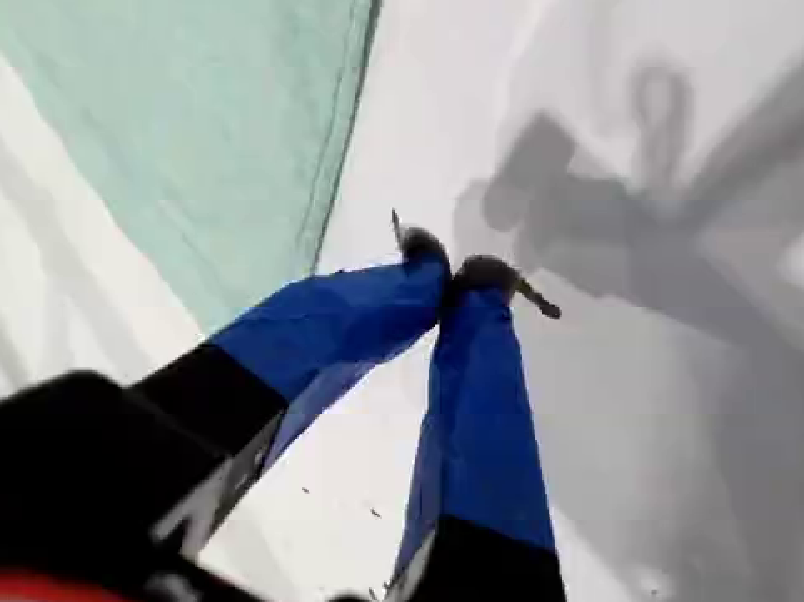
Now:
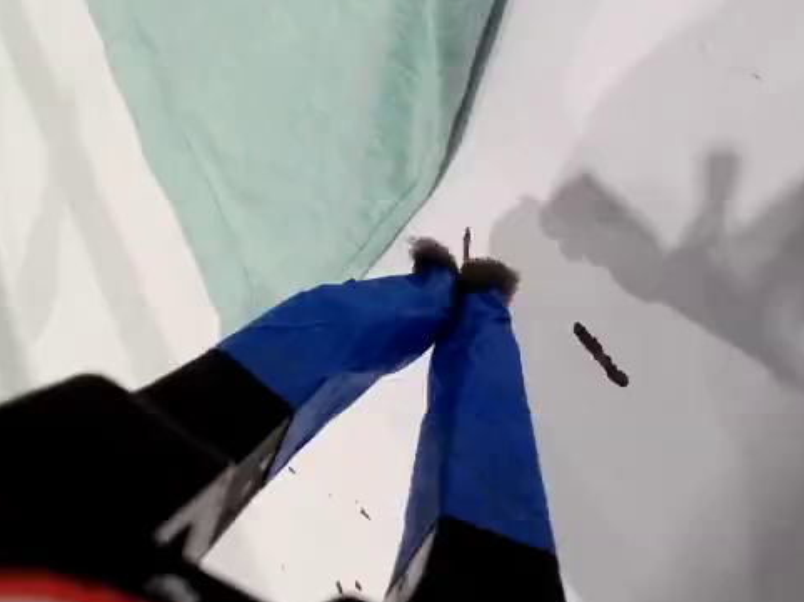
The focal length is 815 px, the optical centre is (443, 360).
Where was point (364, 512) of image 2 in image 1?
[374, 512]
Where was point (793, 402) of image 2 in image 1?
[697, 265]
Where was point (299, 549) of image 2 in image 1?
[323, 569]
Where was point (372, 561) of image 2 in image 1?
[386, 558]
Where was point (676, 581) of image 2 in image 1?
[647, 483]
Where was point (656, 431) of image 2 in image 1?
[589, 338]
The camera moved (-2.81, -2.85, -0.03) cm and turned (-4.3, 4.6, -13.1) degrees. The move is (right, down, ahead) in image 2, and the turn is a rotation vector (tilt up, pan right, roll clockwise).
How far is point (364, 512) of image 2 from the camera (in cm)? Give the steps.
Match in image 1: (374, 512)
Lens distortion: small
With the camera's turn undone = (374, 512) rotated by (4.3, -4.6, 13.1) degrees = (283, 424)
Shift in y = 424 - 512 = -88 px
Pixels from centre = 424 - 360 = 64 px
Depth = (focal length * move down - pixels from centre * move ahead) / shift = (815 * (-2.85) - 64 * (-0.03)) / (-88) = (-2322.75 - (-1.92)) / (-88) = -2320.83 / (-88) = 26.4 cm
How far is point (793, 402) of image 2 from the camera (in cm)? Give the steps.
Match in image 1: (697, 265)
Lens distortion: small
With the camera's turn undone = (697, 265) rotated by (4.3, -4.6, 13.1) degrees = (651, 258)
Shift in y = 258 - 402 = -144 px
Pixels from centre = 258 - 360 = -102 px
Depth = (focal length * move down - pixels from centre * move ahead) / shift = (815 * (-2.85) - (-102) * (-0.03)) / (-144) = (-2322.75 - 3.06) / (-144) = -2325.81 / (-144) = 16.2 cm
